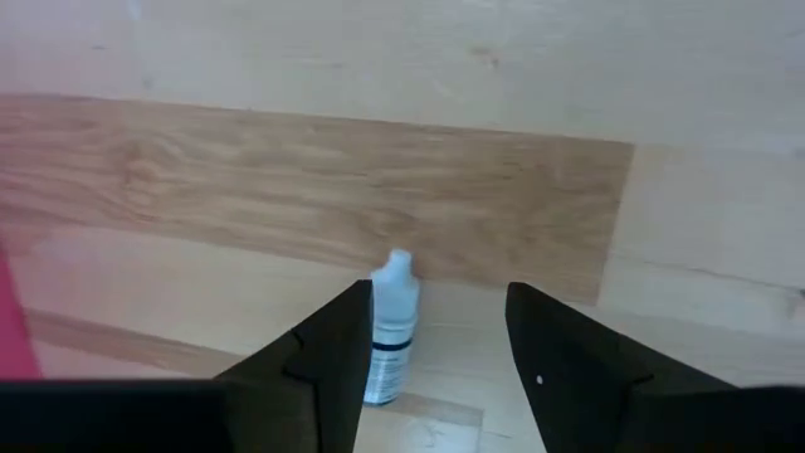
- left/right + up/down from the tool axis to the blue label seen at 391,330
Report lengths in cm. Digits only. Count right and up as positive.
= (-1.4, -1.3)
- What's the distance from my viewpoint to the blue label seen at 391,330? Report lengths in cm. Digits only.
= 11.8
